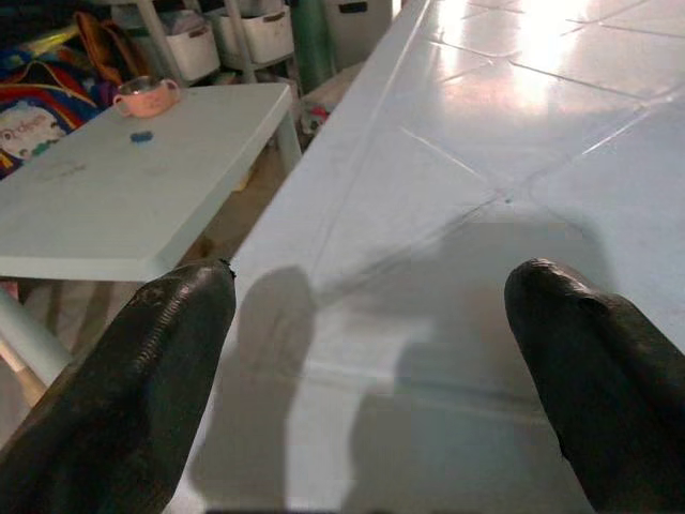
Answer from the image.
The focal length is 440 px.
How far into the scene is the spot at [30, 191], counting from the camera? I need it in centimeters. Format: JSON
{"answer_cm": 82.2}
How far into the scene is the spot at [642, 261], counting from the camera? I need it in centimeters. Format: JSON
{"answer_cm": 12.7}
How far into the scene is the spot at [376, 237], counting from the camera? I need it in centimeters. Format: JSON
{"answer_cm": 15.2}
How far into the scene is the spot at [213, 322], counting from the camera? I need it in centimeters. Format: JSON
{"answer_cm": 8.7}
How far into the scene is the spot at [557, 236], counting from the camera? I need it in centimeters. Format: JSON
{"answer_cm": 14.0}
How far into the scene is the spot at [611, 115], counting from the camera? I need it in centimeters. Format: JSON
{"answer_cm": 20.0}
